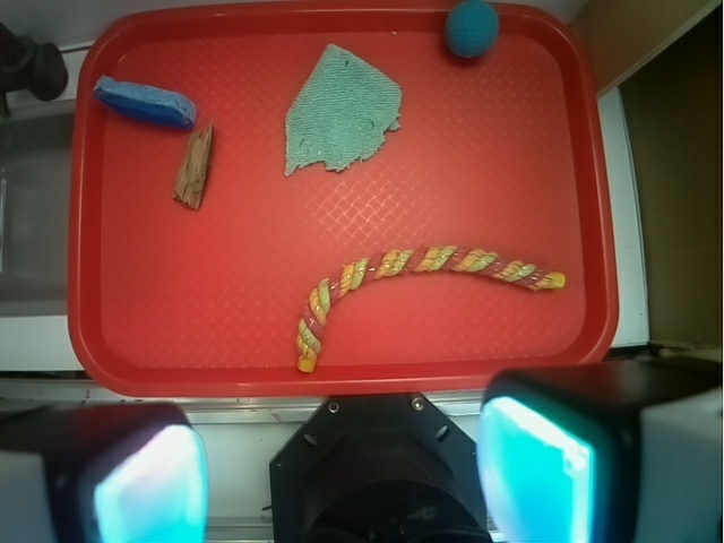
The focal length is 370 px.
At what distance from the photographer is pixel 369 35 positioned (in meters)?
0.294

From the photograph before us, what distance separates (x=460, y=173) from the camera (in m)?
0.287

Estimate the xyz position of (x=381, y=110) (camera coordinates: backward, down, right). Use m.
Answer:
(-0.282, -0.127, 0.029)

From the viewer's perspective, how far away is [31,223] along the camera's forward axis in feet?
0.933

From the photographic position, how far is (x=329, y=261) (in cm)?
27.8

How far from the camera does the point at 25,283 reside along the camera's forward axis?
281mm

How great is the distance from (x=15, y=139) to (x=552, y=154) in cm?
44.8

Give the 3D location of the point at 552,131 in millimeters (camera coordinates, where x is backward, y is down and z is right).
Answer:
(-293, -118, 170)

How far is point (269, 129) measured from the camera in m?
0.285

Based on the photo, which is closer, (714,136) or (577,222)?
(714,136)

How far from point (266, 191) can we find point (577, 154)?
0.249m

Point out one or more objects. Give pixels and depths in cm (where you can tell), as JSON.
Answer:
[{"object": "teal knitted ball", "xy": [472, 29], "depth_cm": 26.4}, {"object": "pink-yellow twisted rope", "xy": [419, 266]}, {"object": "red tray", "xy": [225, 328], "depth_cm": 27.2}, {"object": "blue sponge", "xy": [144, 101], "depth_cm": 26.0}, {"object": "teal cloth scrap", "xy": [339, 109], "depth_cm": 27.8}, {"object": "wood chip", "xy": [197, 165], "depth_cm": 27.2}]

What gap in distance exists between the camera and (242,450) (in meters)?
0.274

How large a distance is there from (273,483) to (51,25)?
0.401m

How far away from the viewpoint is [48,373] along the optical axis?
277 millimetres

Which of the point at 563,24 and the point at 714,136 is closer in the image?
the point at 714,136
